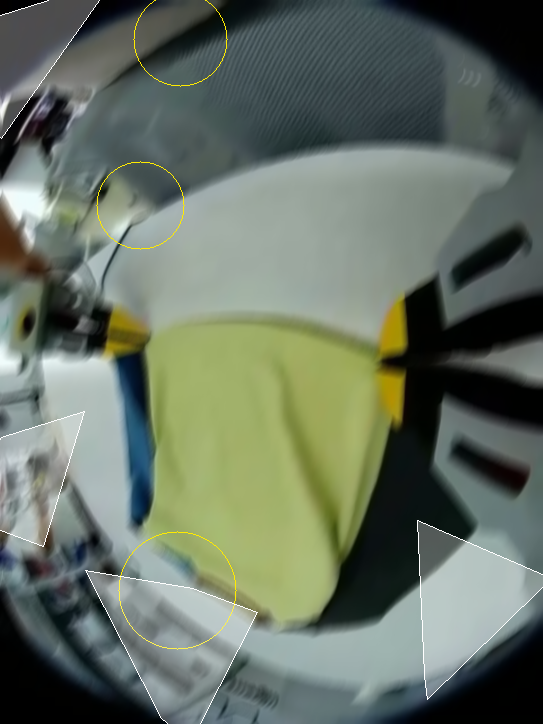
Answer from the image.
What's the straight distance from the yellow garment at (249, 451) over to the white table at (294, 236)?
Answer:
roughly 159 mm
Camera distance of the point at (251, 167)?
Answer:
roughly 160 mm
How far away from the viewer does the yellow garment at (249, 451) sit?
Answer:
roughly 174 mm
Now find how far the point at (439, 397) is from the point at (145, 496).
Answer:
roughly 355 mm
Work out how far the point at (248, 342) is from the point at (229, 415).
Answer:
roughly 60 mm
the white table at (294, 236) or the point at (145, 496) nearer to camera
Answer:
the white table at (294, 236)
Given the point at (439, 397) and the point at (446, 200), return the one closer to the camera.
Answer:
the point at (439, 397)
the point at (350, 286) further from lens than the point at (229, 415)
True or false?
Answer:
false
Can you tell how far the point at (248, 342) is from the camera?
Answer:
roughly 168 mm
